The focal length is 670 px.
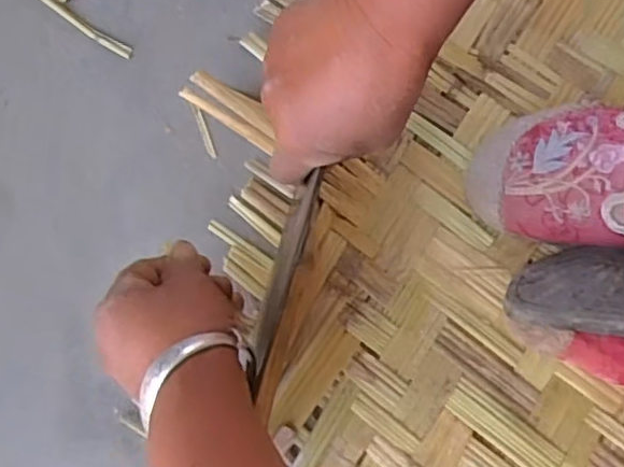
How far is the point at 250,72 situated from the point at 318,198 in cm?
10.7

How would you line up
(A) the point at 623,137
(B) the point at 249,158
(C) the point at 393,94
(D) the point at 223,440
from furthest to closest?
1. (B) the point at 249,158
2. (A) the point at 623,137
3. (C) the point at 393,94
4. (D) the point at 223,440

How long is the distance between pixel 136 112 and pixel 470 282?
0.862 ft

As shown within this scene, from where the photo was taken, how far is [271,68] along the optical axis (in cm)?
33.6

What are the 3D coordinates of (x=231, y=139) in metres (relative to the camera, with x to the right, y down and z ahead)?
(-0.056, -0.066, 0.466)

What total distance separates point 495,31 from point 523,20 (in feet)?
0.071

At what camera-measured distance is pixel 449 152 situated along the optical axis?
457mm

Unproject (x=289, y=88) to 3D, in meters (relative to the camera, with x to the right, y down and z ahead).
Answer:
(-0.011, -0.071, 0.326)

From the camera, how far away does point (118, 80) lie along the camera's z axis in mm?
485

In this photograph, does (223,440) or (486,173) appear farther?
(486,173)

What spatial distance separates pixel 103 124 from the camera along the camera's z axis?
0.480 meters

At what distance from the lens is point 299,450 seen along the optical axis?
0.428 metres

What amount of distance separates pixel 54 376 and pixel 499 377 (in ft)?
0.951

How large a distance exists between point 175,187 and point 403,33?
233 millimetres

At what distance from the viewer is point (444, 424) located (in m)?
0.423

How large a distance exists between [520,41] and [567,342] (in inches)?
8.68

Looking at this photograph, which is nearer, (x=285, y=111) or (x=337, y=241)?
(x=285, y=111)

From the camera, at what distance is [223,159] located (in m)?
0.467

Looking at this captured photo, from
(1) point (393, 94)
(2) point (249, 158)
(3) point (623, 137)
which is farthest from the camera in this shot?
(2) point (249, 158)

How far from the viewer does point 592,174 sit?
1.315 ft

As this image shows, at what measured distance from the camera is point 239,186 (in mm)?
462

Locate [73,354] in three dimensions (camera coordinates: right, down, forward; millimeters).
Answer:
(-158, 80, 449)
